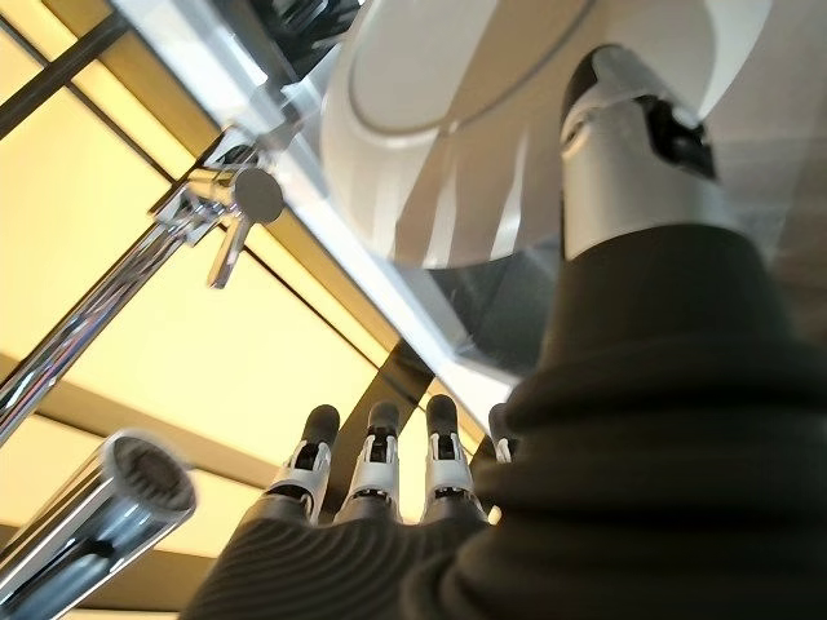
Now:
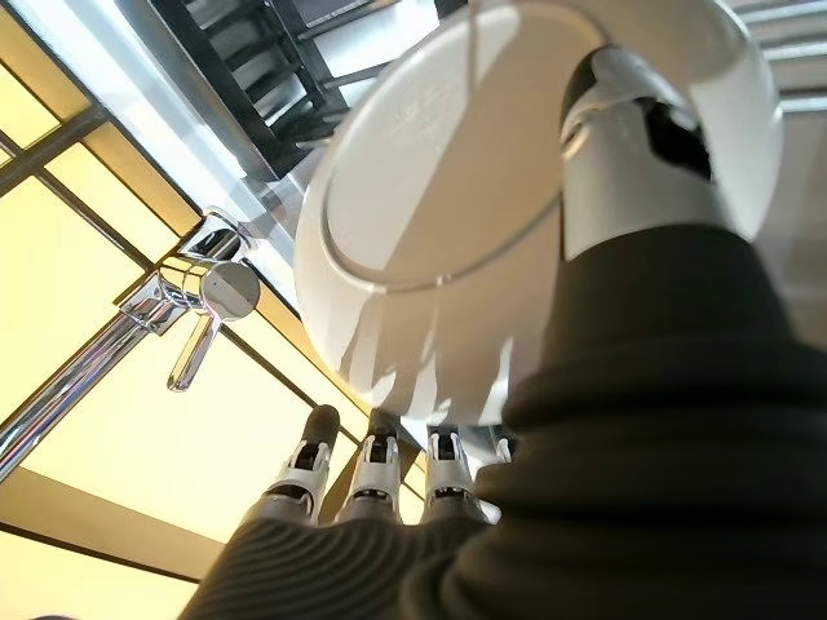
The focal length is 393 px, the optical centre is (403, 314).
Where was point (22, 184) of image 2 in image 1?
[54, 95]
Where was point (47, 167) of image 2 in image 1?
[74, 79]
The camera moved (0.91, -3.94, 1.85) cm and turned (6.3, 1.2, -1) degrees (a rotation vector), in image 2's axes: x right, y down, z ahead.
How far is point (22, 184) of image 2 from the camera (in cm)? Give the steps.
Same point in image 1: (54, 95)
Lens distortion: small
Corrected for the turn = (54, 95) rotated by (-6.3, -1.2, 1) degrees = (62, 139)
Parallax in y = 139 − 184 = -45 px
Pixels from centre = 139 − 314 = -175 px
Depth = (focal length × move down − pixels from centre × move ahead) / parallax = (393 × (-3.94) − (-175) × 1.85) / (-45) = (-1548.42 − (-323.75)) / (-45) = -1224.67 / (-45) = 27.2 cm
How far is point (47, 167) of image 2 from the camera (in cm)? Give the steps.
Same point in image 1: (74, 79)
Lens distortion: small
Corrected for the turn = (74, 79) rotated by (-6.3, -1.2, 1) degrees = (83, 125)
Parallax in y = 125 − 167 = -42 px
Pixels from centre = 125 − 314 = -189 px
Depth = (focal length × move down − pixels from centre × move ahead) / parallax = (393 × (-3.94) − (-189) × 1.85) / (-42) = (-1548.42 − (-349.65)) / (-42) = -1198.77 / (-42) = 28.5 cm
